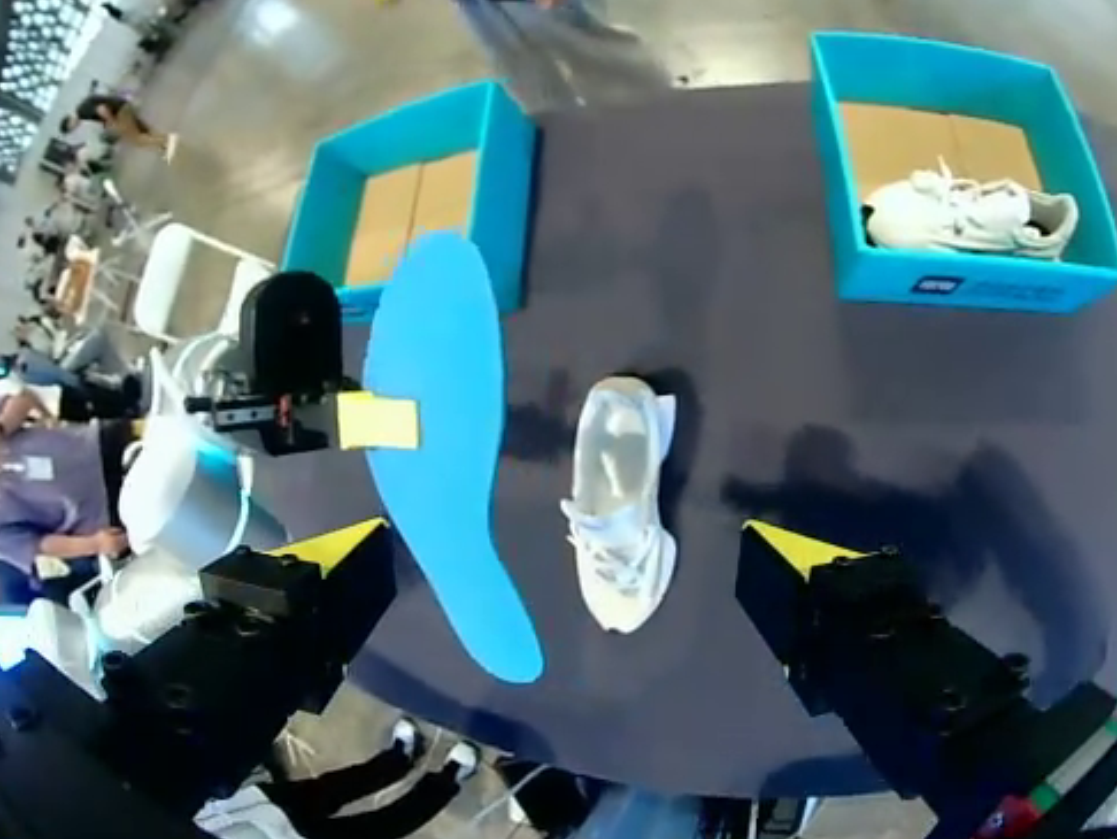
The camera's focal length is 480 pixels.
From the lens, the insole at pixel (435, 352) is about 21 centimetres away.
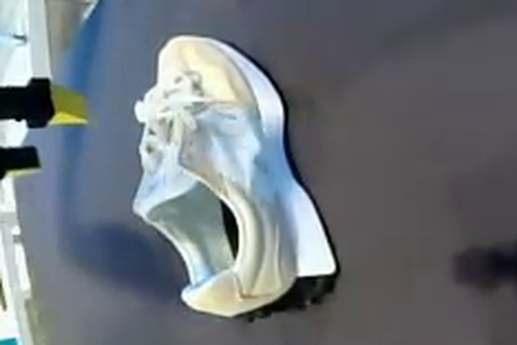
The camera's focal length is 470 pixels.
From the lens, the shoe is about 35 centimetres away.
